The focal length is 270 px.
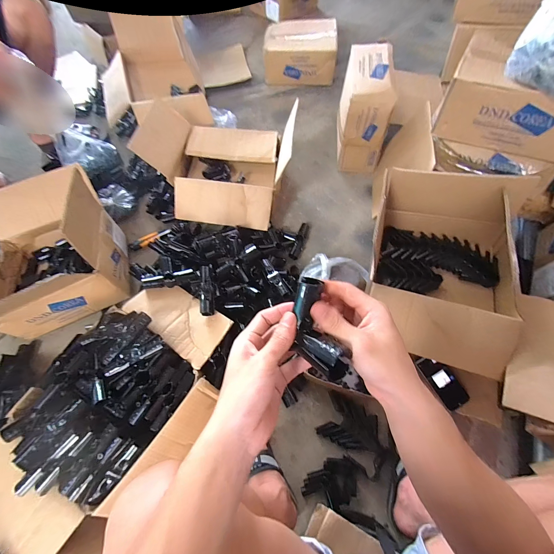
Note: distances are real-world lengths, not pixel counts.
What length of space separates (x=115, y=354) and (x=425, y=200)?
915mm

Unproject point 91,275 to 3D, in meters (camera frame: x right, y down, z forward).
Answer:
(-0.463, -0.003, 0.668)

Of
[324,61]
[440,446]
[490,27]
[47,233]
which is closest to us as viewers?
[440,446]

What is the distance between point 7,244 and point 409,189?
121.6 centimetres

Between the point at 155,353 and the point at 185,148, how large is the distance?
2.293 feet

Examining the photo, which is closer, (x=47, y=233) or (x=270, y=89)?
(x=47, y=233)

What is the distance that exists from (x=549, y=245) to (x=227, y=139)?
3.370 feet

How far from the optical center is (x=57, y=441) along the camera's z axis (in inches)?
19.91

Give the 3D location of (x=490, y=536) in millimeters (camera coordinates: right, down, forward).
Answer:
(210, 255, 263)

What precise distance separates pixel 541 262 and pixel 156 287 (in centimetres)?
104.7

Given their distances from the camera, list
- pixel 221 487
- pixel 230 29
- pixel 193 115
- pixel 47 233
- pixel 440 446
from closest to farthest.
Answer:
pixel 221 487, pixel 440 446, pixel 47 233, pixel 193 115, pixel 230 29

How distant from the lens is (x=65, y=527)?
0.497 meters

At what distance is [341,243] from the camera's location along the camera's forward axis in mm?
911

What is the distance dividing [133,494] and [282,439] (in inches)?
17.01

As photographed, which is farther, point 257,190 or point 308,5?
point 308,5

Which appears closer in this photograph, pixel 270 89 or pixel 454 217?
pixel 454 217

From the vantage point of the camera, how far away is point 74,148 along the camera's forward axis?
3.291 ft

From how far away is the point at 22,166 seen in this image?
1.063 m

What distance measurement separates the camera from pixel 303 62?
1258mm

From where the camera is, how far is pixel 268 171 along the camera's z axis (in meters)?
0.952

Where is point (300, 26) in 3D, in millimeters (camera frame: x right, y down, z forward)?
(113, -1220, 1301)

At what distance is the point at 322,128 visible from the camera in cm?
119.6

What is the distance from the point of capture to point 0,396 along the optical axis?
25.70 inches
